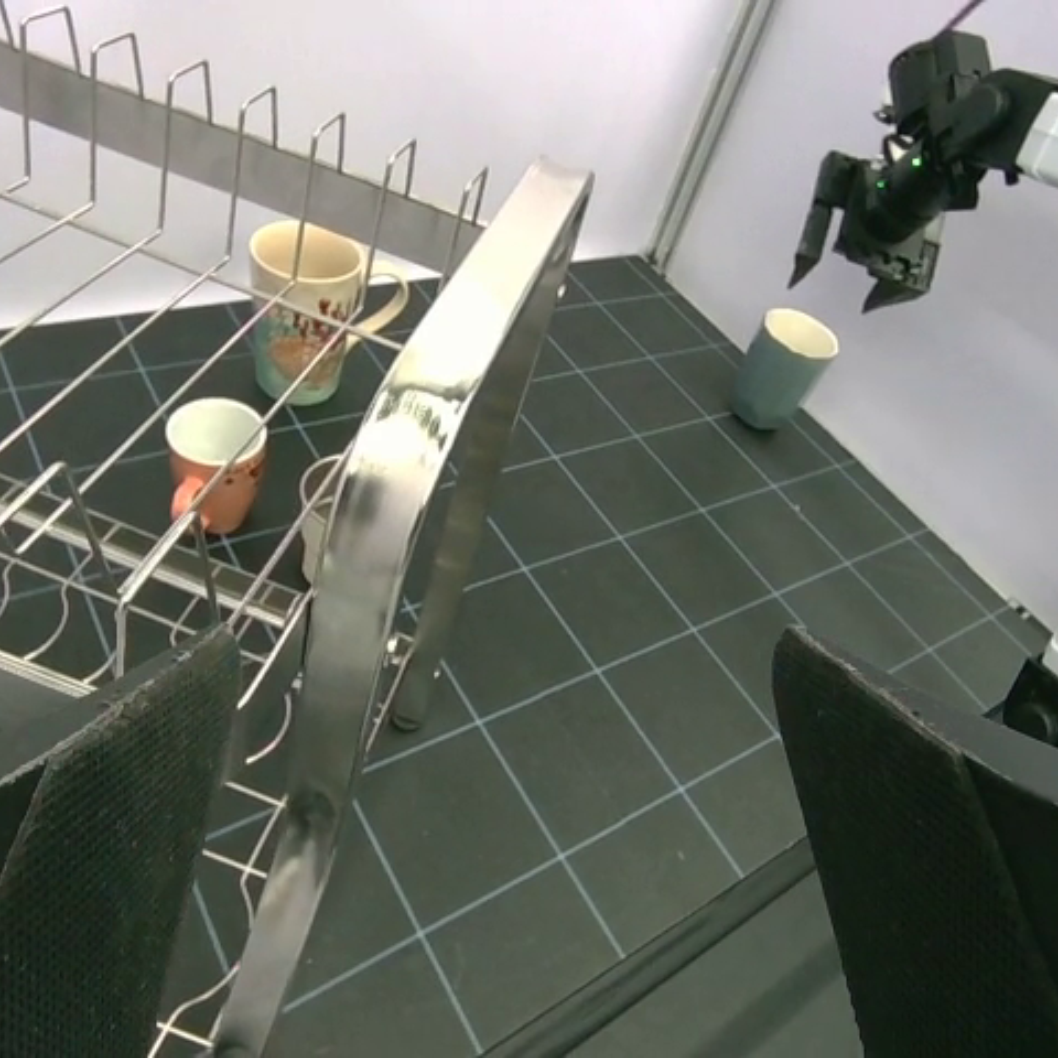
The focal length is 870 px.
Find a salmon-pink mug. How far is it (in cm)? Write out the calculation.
Position in the image: (217, 430)
Edges: (216, 397), (216, 532)
Size in the image = 532 - 397 = 135 px
Actual size ≈ 10.1 cm
Depth = focal length * actual size / size in the image = 870 * 10.1 / 135 = 65.1 cm
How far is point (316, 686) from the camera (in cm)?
22.0
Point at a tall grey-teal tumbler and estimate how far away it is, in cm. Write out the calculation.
Position in the image: (794, 347)
Edges: (743, 420), (811, 318)
Size in the image = sqrt((811 - 743)^2 + (420 - 318)^2) = 123 px
Actual size ≈ 12.7 cm
Depth = focal length * actual size / size in the image = 870 * 12.7 / 123 = 89.8 cm
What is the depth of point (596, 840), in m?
0.580
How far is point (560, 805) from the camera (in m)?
0.591
